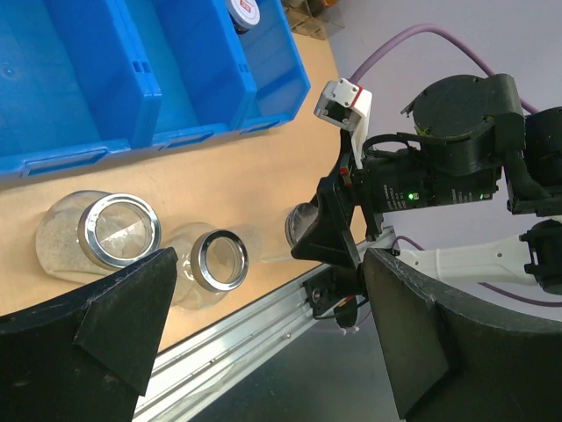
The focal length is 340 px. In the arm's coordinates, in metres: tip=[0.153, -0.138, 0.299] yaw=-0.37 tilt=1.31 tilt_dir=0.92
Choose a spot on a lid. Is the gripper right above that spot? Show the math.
Lid: at (119, 232)
Where the gripper would land: (64, 293)
Error right in the picture ≈ 0.009 m
Error up in the picture ≈ 0.048 m
Picture right, in the arm's axes = (cos(yaw), sin(yaw)) = (cos(-0.37), sin(-0.37)) = (0.932, -0.362)
Picture up, in the arm's axes = (-sin(yaw), cos(yaw)) = (0.362, 0.932)
Move = error right × picture right + error up × picture up = 0.009 × (0.932, -0.362) + 0.048 × (0.362, 0.932) = (0.026, 0.041) m
Goal = tip + move = (0.153, -0.138) + (0.026, 0.041) = (0.179, -0.097) m
Distance to move = √(0.026² + 0.041²) = 0.049 m
Lined up (within 0.02 m)? 0.049 ≥ 0.02, so no
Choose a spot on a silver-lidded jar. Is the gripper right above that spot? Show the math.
Silver-lidded jar: at (94, 232)
Where the gripper would land: (64, 293)
Error right in the picture ≈ -0.012 m (measured in the arm's xy plane; from this camera angle, the point appears right of the landing spot)
Error up in the picture ≈ 0.044 m
Picture right, in the arm's axes = (cos(yaw), sin(yaw)) = (cos(-0.37), sin(-0.37)) = (0.932, -0.362)
Picture up, in the arm's axes = (-sin(yaw), cos(yaw)) = (0.362, 0.932)
Move = error right × picture right + error up × picture up = -0.012 × (0.932, -0.362) + 0.044 × (0.362, 0.932) = (0.005, 0.045) m
Goal = tip + move = (0.153, -0.138) + (0.005, 0.045) = (0.158, -0.093) m
Distance to move = √(0.005² + 0.045²) = 0.045 m
Lined up (within 0.02 m)? 0.045 ≥ 0.02, so no
